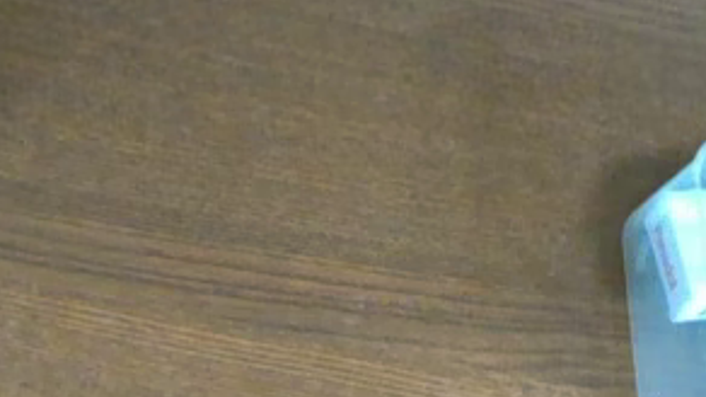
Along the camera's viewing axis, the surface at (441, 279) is 32.6 centimetres out.
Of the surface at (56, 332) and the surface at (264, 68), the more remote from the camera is the surface at (264, 68).
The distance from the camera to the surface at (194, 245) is 31.7 centimetres.
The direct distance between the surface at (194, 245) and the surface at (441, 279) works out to 10.2 centimetres.
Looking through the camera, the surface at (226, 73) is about 34.8 centimetres away.
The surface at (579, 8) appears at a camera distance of 38.6 centimetres.
